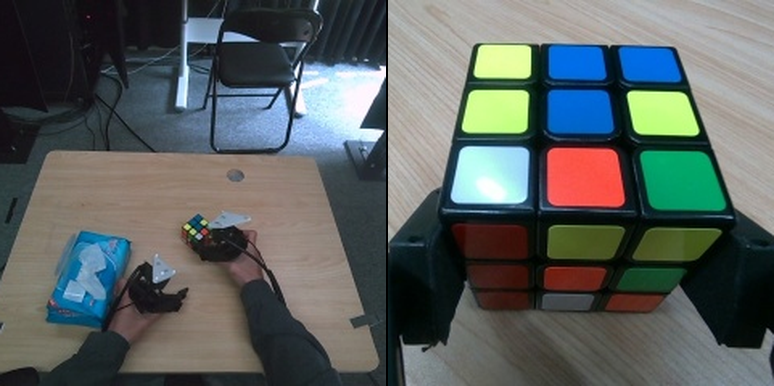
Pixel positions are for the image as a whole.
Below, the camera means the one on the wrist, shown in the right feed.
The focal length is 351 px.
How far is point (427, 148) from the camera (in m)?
0.148
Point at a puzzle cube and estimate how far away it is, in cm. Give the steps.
Pixel: (583, 172)
Opposite edges: (447, 175), (722, 180)
Apparent size = √((722 − 447)² + (180 − 175)²) = 275 px
Actual size ≈ 5.2 cm
Depth = focal length × actual size / apparent size = 351 × 5.2 / 275 = 6.6 cm
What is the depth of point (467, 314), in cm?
10.8
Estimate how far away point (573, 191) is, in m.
0.064
